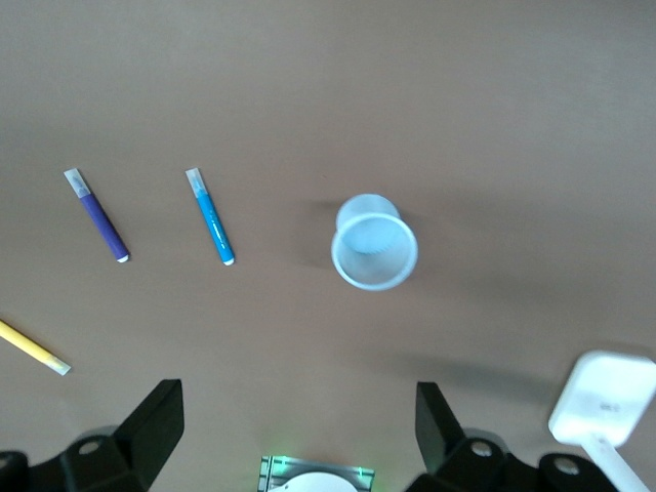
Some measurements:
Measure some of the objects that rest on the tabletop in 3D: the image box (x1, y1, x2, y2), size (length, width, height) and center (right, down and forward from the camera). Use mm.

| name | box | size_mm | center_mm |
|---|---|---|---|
| light blue plastic cup | [331, 194, 418, 291] | [92, 90, 93] | [53, -9, 475] |

